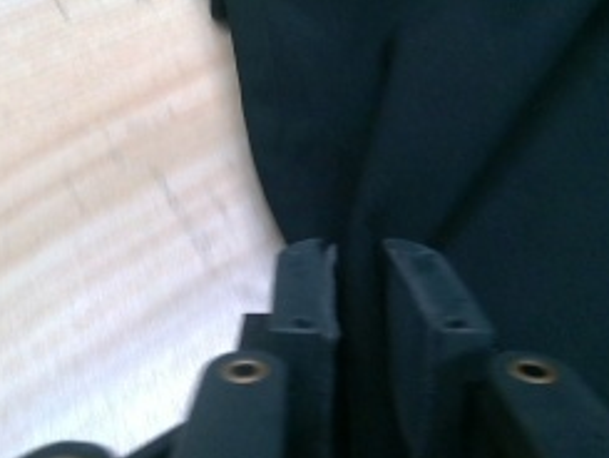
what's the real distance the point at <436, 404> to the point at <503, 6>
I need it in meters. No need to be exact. 0.12 m
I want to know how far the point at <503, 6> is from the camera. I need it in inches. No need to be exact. 6 in
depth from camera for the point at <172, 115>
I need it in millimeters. 138 mm
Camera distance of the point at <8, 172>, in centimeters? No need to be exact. 13 cm
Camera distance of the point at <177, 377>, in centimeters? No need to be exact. 11 cm
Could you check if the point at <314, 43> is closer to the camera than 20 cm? yep
